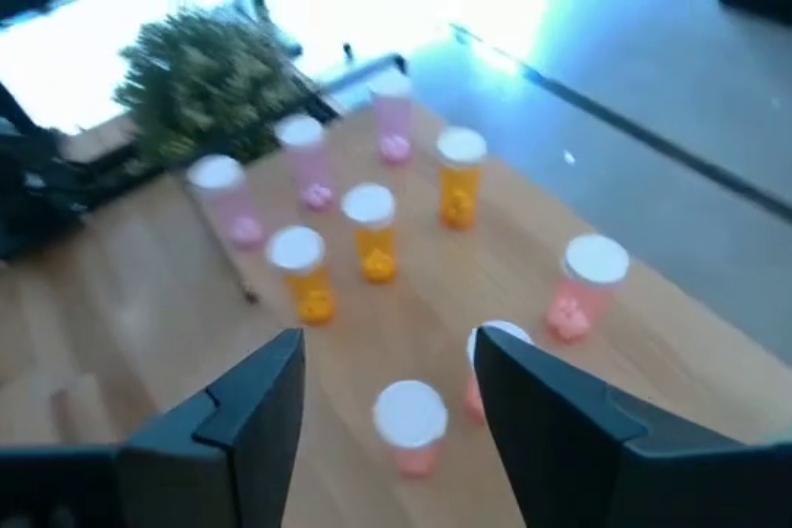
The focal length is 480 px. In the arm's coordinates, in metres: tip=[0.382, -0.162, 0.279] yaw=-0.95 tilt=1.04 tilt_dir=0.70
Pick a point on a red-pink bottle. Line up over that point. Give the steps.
Red-pink bottle: pixel (409, 418)
Where the gripper would land: (411, 436)
Offset right in the image ≈ 0.000 m
Offset up in the image ≈ 0.006 m
Image right, in the arm's axes = (cos(yaw), sin(yaw)) = (cos(-0.95), sin(-0.95)) = (0.582, -0.813)
Image up, in the arm's axes = (-sin(yaw), cos(yaw)) = (0.813, 0.582)
Move = offset right × image right + offset up × image up = 0.000 × (0.582, -0.813) + 0.006 × (0.813, 0.582) = (0.005, 0.003) m
Goal = tip + move = (0.382, -0.162) + (0.005, 0.003) = (0.387, -0.159) m
Length of the move = √(0.005² + 0.003²) = 0.006 m
Lined up before the move (within 0.02 m)? 0.006 < 0.02, so yes
